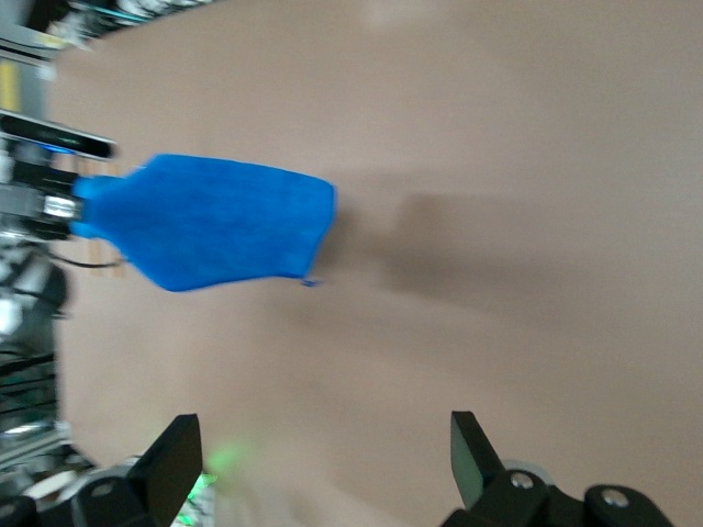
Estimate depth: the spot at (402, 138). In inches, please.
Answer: 24.1
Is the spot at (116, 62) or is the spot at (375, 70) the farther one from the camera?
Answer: spot at (116, 62)
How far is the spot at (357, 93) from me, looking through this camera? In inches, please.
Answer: 25.5
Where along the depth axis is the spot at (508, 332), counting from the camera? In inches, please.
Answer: 21.7
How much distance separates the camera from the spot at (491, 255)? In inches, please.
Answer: 21.9
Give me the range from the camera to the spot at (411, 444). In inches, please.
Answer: 25.4
